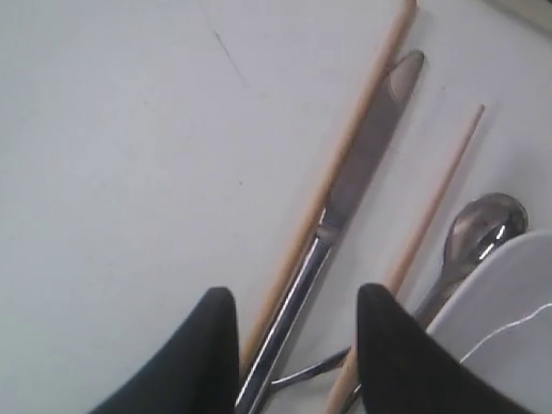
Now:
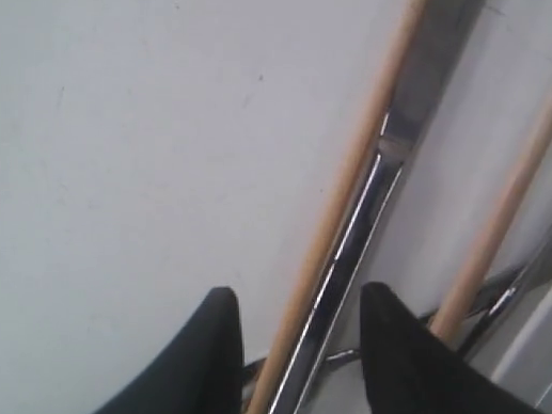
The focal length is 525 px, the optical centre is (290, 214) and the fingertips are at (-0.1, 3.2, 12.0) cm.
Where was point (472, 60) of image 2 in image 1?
[380, 179]
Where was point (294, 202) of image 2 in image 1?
[255, 268]
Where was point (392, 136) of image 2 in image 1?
[326, 225]
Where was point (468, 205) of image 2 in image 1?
[375, 275]
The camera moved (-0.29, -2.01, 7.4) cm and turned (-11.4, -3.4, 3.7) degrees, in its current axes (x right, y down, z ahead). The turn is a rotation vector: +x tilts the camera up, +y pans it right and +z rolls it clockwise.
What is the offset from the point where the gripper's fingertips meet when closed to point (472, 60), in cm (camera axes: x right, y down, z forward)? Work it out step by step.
Match in image 1: (380, 179)
Lens distortion: small
With the camera's turn undone = (380, 179) rotated by (11.4, 3.4, -3.7) degrees = (410, 63)
Disparity in x = 410 - 472 = -62 px
Pixels from centre = 410 - 290 = 120 px
Depth = (focal length * move right - pixels from centre * move ahead) / disparity = (525 * (-0.29) - 120 * 7.4) / (-62) = (-152.25 - 888) / (-62) = -1040.25 / (-62) = 16.8 cm
Right of the camera = (x - centre x) * depth / focal length = (472 - 290) * 16.8 / 525 = 5.8 cm
Down from the camera = (y - centre y) * depth / focal length = (60 - 214) * 16.8 / 525 = -4.9 cm
From the fingertips = (right, down, depth) - fingertips = (5.8, -4.9, 16.8) - (-0.1, 3.2, 12.0) = (5.9, -8.1, 4.8) cm
Between the fingers? no
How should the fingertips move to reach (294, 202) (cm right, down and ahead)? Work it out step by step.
Match in image 1: (255, 268)
Lens distortion: small
With the camera's turn undone = (255, 268) rotated by (11.4, 3.4, -3.7) degrees = (286, 164)
Disparity in y = 164 - 202 = -38 px
Pixels from centre = 164 - 214 = -50 px
Depth = (focal length * move down - pixels from centre * move ahead) / disparity = (525 * (-2.01) - (-50) * 7.4) / (-38) = (-1055.25 - (-370)) / (-38) = -685.25 / (-38) = 18.0 cm
Right of the camera = (x - centre x) * depth / focal length = (294 - 290) * 18.0 / 525 = 0.1 cm
Down from the camera = (y - centre y) * depth / focal length = (202 - 214) * 18.0 / 525 = -0.4 cm
From the fingertips = (right, down, depth) - fingertips = (0.1, -0.4, 18.0) - (-0.1, 3.2, 12.0) = (0.2, -3.6, 6.0) cm
Between the fingers? no
